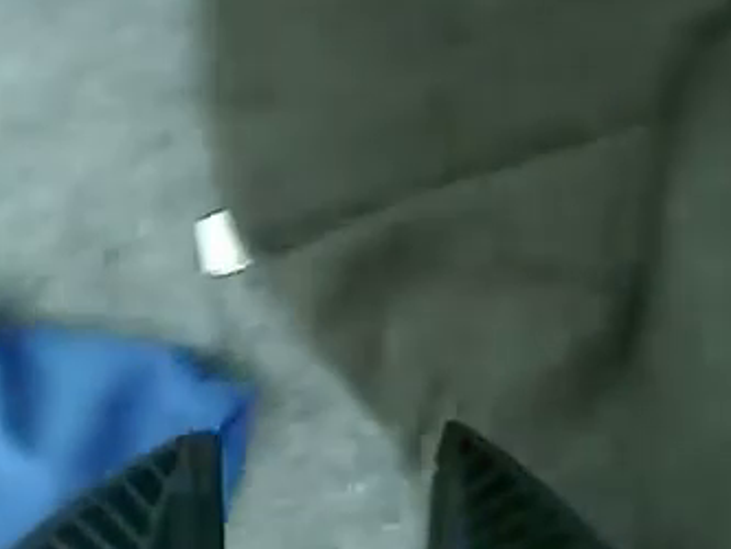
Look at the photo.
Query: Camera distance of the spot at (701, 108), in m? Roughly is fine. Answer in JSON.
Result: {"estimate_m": 0.24}
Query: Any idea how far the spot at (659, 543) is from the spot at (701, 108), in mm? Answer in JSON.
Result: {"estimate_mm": 101}
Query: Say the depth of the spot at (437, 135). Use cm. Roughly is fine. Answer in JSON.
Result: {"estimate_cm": 24}
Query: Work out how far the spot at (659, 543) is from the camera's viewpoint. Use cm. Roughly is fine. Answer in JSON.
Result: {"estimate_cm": 24}
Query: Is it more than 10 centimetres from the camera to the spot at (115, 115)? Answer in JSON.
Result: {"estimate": true}
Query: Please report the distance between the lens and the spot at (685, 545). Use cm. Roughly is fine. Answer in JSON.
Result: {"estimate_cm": 24}
